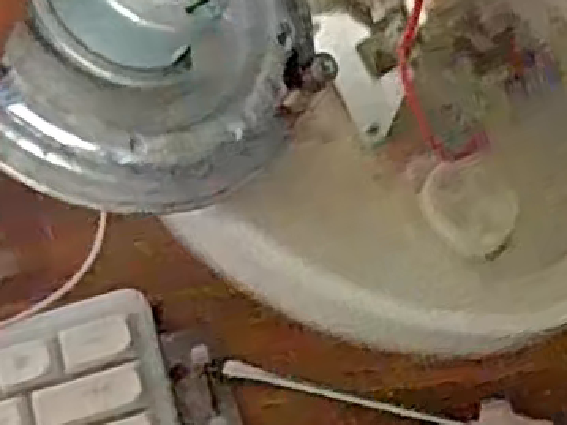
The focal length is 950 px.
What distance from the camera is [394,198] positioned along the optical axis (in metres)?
0.300

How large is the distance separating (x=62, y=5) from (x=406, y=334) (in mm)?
130

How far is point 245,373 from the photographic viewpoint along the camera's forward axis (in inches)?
13.86

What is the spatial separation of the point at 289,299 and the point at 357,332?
2.2 centimetres

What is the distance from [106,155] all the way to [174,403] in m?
0.141

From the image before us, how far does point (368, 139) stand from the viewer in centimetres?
30.5

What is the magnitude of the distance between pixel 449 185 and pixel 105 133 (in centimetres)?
11.9

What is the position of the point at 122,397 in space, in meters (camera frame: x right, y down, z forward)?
(-0.056, 0.065, 0.337)

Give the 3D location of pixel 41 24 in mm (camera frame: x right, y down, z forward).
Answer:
(-57, -45, 238)

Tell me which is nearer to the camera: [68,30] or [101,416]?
[68,30]

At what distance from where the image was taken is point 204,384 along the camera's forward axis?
35.0 cm

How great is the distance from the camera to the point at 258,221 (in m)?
0.279

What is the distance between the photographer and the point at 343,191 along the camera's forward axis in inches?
11.72

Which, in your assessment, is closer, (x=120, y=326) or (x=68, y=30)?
(x=68, y=30)

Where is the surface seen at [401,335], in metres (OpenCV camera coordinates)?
(0.035, 0.037, 0.279)

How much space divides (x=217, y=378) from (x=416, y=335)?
9.9 cm

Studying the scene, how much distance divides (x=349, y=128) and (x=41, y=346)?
0.137m

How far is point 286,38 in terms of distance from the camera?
266 millimetres

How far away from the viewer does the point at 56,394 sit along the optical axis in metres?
0.339

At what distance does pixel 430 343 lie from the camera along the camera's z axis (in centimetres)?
28.0

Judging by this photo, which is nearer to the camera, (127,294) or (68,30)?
(68,30)
